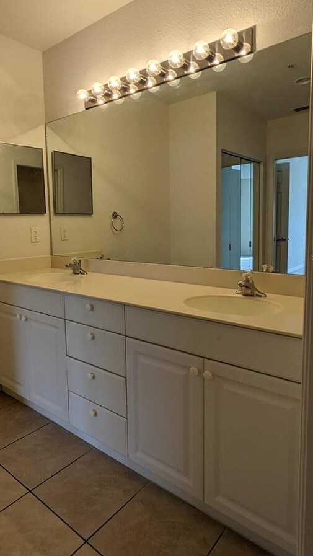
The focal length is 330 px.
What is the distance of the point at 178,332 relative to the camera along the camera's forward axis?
1240 mm

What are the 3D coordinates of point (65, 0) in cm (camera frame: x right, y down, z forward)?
(-51, -156, 173)

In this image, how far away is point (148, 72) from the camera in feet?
5.74

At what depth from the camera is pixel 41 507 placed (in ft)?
4.56

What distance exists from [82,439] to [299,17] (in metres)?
2.23

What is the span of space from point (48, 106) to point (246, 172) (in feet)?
5.38

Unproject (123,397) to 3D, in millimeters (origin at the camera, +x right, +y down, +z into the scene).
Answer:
(-147, 515, 1467)

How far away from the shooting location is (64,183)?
2359mm

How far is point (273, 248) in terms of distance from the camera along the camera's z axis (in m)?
1.53

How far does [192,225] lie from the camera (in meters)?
1.79

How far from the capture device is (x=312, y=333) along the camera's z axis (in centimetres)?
65

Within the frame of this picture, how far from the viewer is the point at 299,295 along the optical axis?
4.77 feet

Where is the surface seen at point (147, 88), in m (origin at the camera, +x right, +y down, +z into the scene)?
(-0.05, -1.09, 1.82)

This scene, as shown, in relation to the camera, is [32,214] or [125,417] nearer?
[125,417]

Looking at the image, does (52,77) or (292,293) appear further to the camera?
(52,77)

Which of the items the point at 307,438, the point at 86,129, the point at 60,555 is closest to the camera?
the point at 307,438

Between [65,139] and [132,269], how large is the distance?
3.64 feet

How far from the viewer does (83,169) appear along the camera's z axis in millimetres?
2246

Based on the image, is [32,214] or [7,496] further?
[32,214]

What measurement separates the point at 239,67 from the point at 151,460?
70.8 inches

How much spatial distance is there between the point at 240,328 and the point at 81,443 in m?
1.21

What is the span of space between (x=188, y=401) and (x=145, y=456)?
1.26ft

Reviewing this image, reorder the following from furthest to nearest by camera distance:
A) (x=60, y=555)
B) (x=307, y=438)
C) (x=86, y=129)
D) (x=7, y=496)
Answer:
(x=86, y=129) > (x=7, y=496) > (x=60, y=555) > (x=307, y=438)
